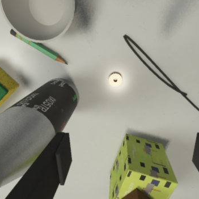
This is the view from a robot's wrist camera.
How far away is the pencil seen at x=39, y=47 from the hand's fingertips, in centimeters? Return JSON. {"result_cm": 22.3}
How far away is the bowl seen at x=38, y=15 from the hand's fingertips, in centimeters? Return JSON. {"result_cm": 23.9}
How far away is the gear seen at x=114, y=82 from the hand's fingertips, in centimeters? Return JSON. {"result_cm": 18.1}
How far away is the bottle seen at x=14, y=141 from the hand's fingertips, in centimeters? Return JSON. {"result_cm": 9.9}
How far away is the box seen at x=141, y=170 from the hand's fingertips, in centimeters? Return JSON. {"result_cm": 15.6}
